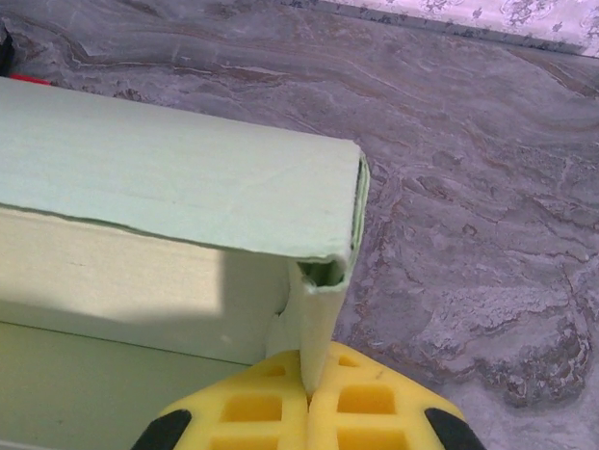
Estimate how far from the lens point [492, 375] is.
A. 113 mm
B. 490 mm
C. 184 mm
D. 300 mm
D
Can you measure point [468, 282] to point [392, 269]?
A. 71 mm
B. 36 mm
A
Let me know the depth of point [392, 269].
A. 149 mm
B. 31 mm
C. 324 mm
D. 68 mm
C
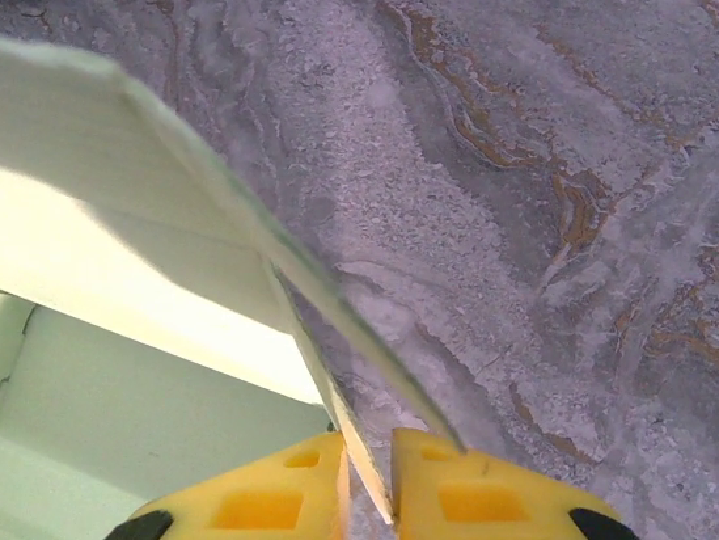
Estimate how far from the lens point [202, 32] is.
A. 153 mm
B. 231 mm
B
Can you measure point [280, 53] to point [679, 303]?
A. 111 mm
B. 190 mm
B
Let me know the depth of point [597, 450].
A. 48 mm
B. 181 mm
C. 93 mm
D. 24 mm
B
